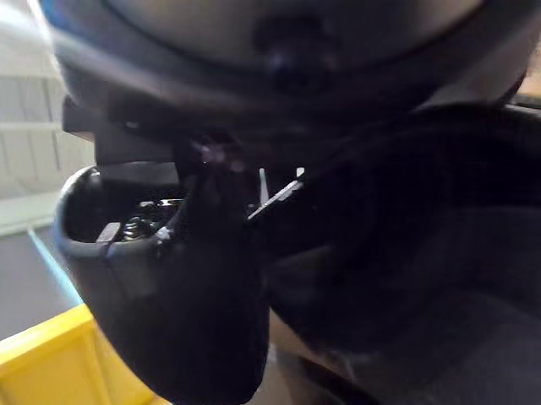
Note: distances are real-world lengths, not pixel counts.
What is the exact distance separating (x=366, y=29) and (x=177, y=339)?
7.8 cm

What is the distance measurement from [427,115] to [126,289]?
8.2 centimetres

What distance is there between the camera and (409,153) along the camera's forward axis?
0.227 ft

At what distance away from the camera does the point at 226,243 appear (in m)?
0.06

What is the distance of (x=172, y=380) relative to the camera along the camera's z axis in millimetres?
66

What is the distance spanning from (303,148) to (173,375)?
2.61 inches

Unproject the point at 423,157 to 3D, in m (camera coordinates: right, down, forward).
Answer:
(0.042, -0.014, 0.072)

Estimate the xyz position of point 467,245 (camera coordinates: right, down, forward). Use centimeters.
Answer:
(9.1, 1.9, 12.1)

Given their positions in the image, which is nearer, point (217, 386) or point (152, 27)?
point (152, 27)

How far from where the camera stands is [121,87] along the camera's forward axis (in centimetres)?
5.0

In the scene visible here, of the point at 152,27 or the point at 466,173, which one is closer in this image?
the point at 152,27

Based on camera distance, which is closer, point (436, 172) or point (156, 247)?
point (156, 247)

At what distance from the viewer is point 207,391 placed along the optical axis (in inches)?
2.74

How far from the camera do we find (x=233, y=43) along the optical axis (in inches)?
1.97

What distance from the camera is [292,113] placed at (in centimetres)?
5.4

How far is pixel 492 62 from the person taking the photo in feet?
0.17

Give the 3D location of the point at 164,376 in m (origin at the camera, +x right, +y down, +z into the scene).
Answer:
(-0.028, 0.044, 0.065)

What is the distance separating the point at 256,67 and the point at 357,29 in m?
0.02

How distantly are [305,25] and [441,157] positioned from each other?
5.4 centimetres

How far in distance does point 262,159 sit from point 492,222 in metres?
0.06

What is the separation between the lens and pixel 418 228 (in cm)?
7.6
